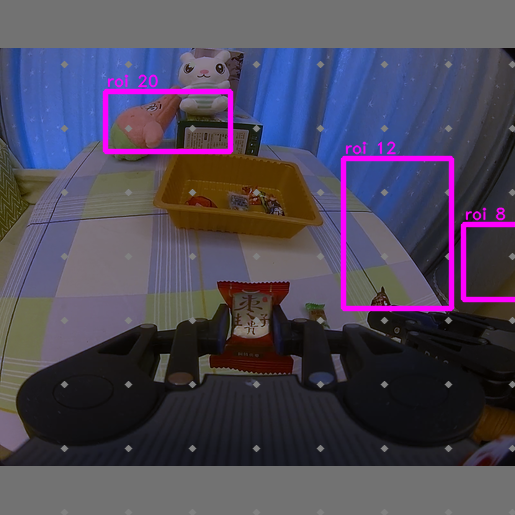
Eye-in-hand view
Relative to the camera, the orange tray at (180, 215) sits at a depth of 37 centimetres.
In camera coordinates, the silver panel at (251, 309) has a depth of 14 centimetres.
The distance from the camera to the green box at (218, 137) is 52 centimetres.
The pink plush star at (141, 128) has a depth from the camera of 49 centimetres.
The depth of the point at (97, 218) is 38 centimetres.
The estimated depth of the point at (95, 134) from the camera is 79 centimetres.
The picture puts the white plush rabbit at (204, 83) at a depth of 45 centimetres.
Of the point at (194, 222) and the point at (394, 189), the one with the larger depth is the point at (394, 189).
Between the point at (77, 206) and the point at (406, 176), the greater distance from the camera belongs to the point at (406, 176).
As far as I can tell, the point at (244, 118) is 55 centimetres from the camera.
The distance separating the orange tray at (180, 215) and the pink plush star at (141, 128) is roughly 32 centimetres.
